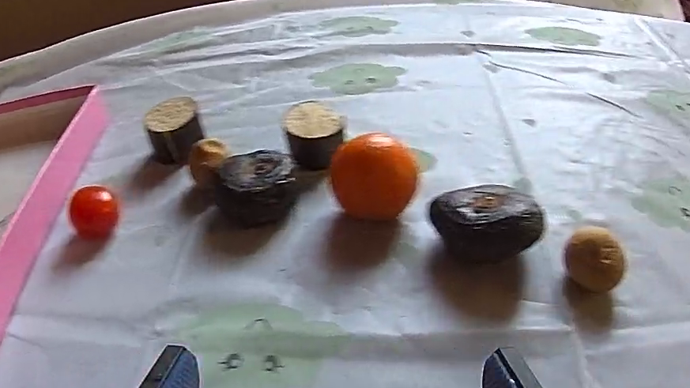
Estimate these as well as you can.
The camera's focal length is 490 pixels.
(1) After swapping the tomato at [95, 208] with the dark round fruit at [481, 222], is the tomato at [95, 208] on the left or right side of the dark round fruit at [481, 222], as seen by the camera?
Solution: Right
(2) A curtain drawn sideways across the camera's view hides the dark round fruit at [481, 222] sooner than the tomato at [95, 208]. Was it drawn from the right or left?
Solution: Right
